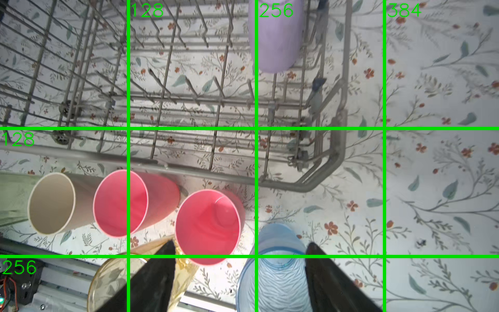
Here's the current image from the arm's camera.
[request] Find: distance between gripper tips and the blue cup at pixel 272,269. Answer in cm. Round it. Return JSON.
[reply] {"answer_cm": 22}
